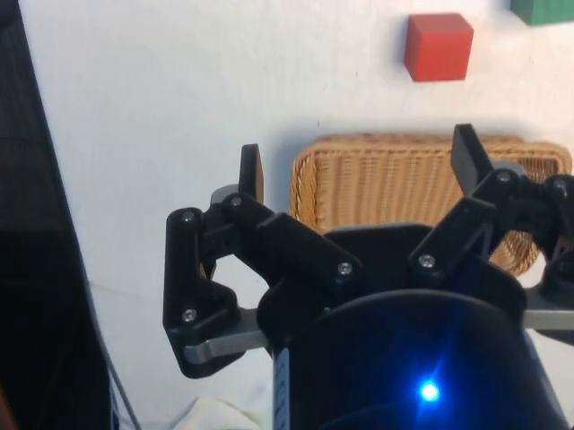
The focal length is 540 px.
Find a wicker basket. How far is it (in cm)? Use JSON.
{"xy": [355, 179], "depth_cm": 63.4}
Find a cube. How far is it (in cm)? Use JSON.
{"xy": [439, 38], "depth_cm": 49.7}
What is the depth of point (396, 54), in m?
0.56
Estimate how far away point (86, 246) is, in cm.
70.4
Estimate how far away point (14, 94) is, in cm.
136.5
